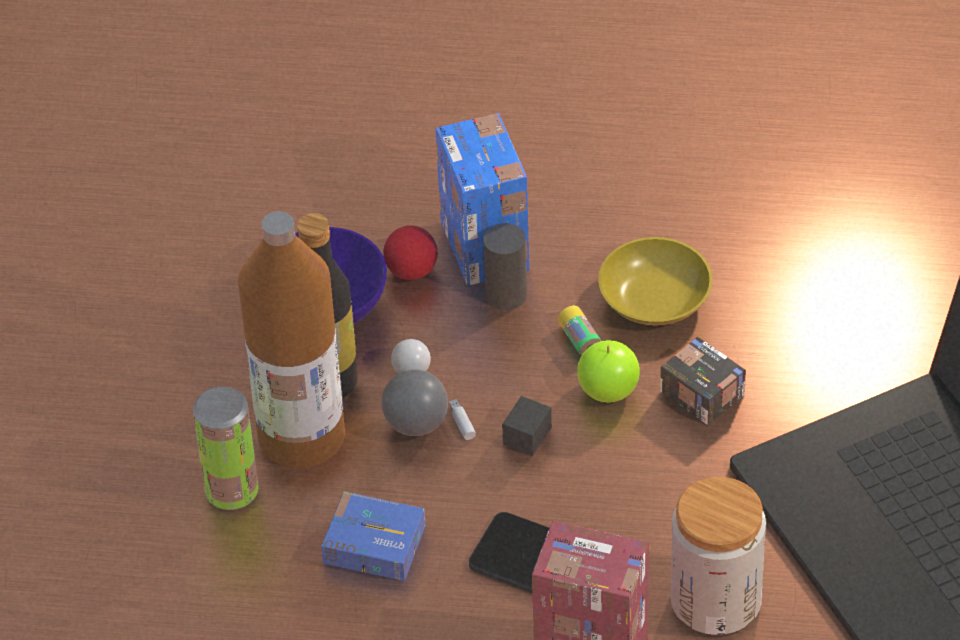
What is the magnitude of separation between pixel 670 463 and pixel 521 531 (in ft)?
0.567

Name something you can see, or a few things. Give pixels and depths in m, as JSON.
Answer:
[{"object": "bowl", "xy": [655, 280], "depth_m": 3.454}, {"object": "battery", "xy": [578, 328], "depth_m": 3.385}]

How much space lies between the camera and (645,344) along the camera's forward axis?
3402 millimetres

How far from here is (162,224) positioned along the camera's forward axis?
139.12 inches

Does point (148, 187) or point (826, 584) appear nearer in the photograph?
point (826, 584)

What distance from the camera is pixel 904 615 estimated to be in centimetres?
315.2

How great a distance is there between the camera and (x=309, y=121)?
3.629 metres

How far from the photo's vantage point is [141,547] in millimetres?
3249

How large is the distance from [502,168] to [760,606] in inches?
20.99

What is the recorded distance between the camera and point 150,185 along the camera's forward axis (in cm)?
357.2

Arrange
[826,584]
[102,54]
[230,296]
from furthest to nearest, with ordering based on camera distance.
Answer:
[102,54]
[230,296]
[826,584]

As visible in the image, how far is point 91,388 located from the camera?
3.385 meters

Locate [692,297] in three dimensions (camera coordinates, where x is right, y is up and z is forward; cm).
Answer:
(21.9, 2.3, 343.2)

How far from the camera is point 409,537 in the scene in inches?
126.40

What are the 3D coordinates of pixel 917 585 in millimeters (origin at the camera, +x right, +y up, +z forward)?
(418, -254, 3175)

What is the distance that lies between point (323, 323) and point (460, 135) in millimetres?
330

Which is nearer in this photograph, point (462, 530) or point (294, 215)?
point (462, 530)

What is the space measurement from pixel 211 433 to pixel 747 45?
85.5cm
